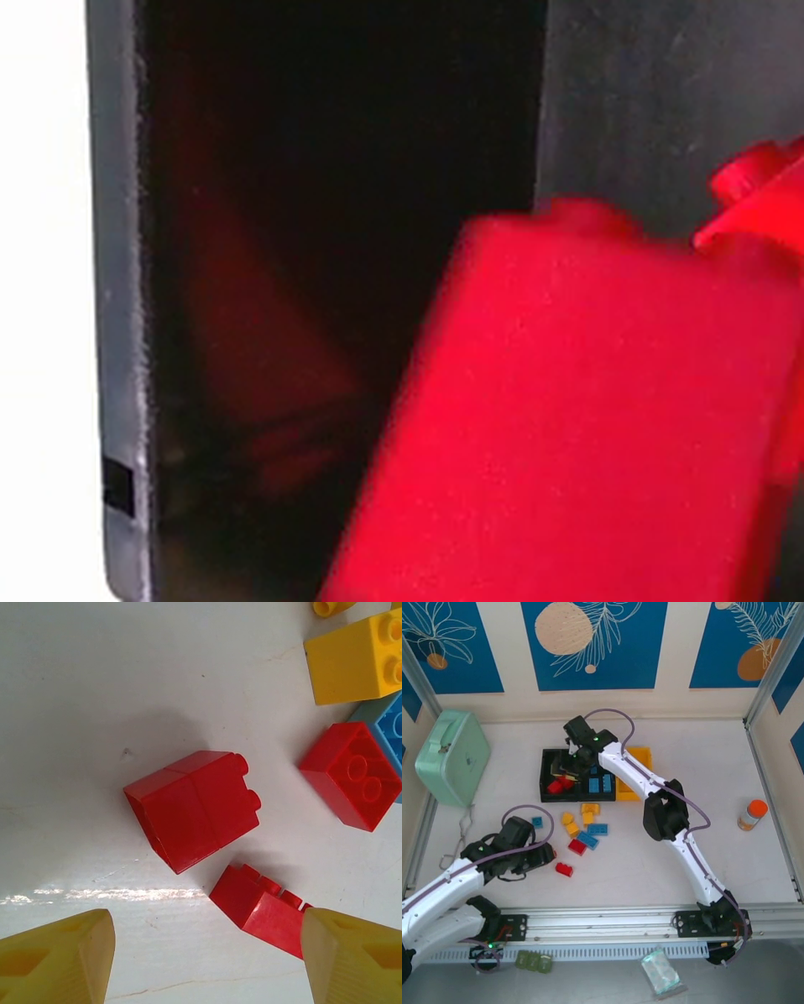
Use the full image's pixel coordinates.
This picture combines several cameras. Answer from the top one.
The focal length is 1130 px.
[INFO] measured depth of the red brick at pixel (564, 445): 95 millimeters
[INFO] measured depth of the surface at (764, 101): 154 millimeters
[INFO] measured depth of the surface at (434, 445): 100 millimeters
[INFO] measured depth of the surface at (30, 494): 313 millimeters
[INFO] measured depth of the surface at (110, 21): 114 millimeters
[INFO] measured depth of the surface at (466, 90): 156 millimeters
